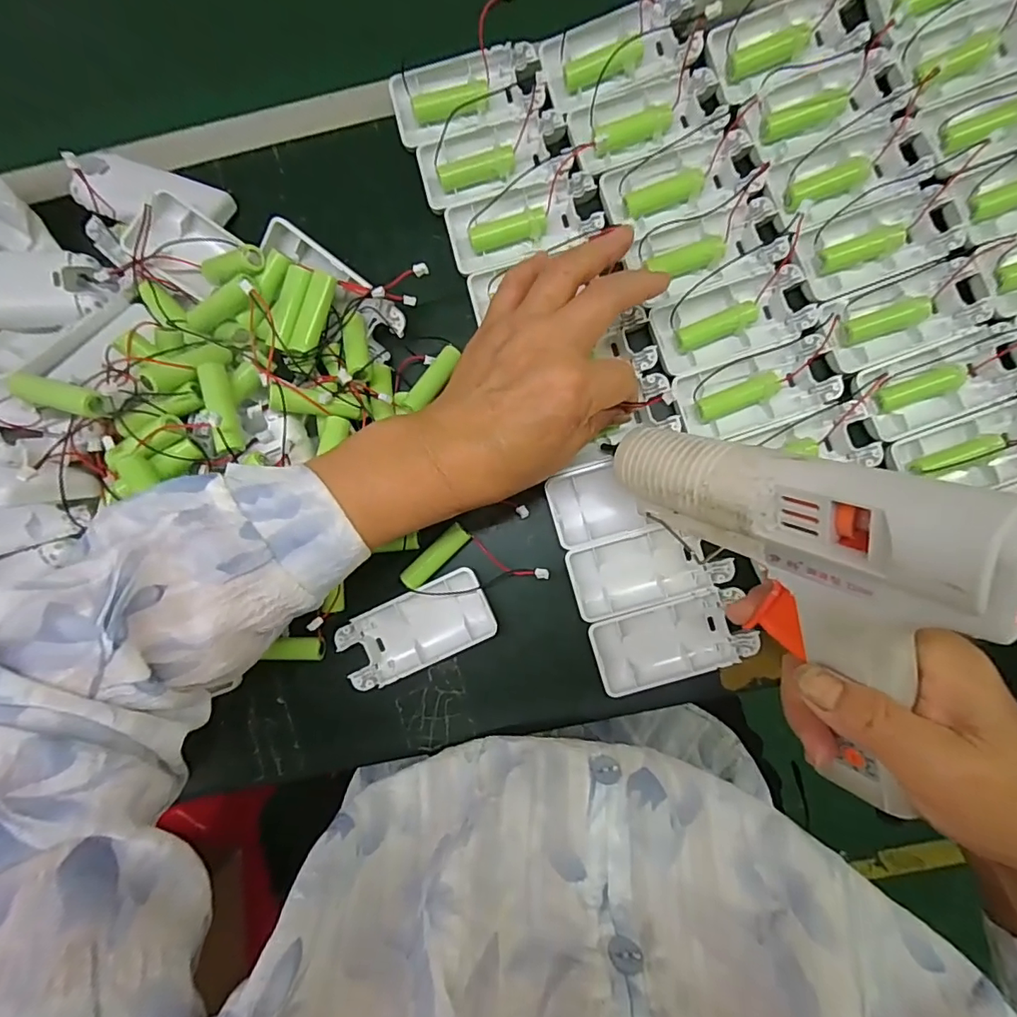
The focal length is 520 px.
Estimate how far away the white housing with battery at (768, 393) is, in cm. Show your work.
Edges: (684, 429), (841, 377)
Physical span ≈ 10.0 cm
Span in the image = √((841 - 684)² + (429 - 377)²) = 165 px
Depth = focal length · physical span / span in the image = 520 · 10.0 / 165 = 31.5 cm
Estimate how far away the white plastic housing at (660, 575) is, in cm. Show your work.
Edges: (576, 603), (731, 560)
Physical span ≈ 9.8 cm
Span in the image = √((731 - 576)² + (603 - 560)²) = 161 px
Depth = focal length · physical span / span in the image = 520 · 9.8 / 161 = 31.7 cm
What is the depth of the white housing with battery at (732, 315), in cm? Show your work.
Edges: (660, 357), (810, 309)
Physical span ≈ 9.7 cm
Span in the image = √((810 - 660)² + (357 - 309)²) = 157 px
Depth = focal length · physical span / span in the image = 520 · 9.7 / 157 = 32.1 cm
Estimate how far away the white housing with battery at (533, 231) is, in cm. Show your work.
Edges: (449, 236), (594, 193)
Physical span ≈ 9.6 cm
Span in the image = √((594 - 449)² + (236 - 193)²) = 151 px
Depth = focal length · physical span / span in the image = 520 · 9.6 / 151 = 33.1 cm
